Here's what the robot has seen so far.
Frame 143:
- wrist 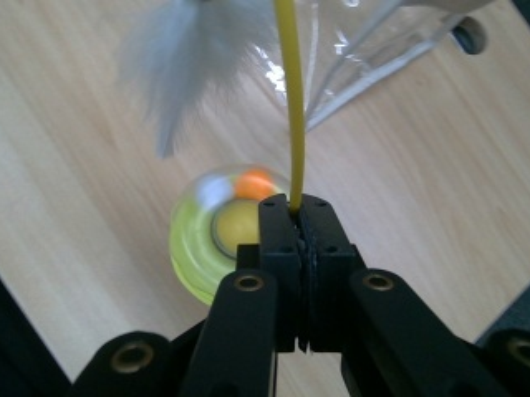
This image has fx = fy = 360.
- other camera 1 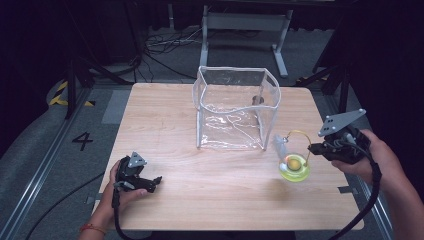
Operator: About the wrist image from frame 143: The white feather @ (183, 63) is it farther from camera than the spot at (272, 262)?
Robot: Yes
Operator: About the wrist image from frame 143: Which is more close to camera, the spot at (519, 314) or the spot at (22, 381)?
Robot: Should be the spot at (22, 381).
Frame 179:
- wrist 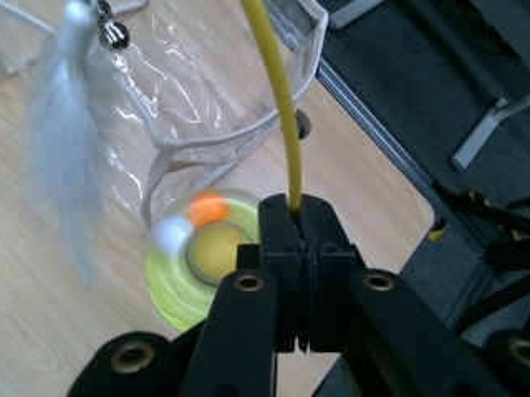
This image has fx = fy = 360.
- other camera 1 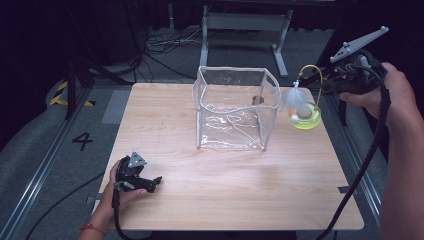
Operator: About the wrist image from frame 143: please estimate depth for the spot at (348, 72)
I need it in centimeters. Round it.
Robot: 36 centimeters.
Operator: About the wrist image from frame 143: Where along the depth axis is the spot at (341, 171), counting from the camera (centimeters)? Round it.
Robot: Close to 34 centimeters.
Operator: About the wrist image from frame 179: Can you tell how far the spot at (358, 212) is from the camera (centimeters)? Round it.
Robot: Roughly 50 centimeters from the viewpoint.
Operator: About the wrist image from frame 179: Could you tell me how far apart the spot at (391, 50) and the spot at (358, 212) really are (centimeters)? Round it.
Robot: That's roughly 129 centimeters.
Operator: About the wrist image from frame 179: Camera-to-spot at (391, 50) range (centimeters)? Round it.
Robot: Maybe 154 centimeters.
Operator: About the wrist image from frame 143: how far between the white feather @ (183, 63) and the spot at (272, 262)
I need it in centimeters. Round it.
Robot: About 29 centimeters, straight-line.
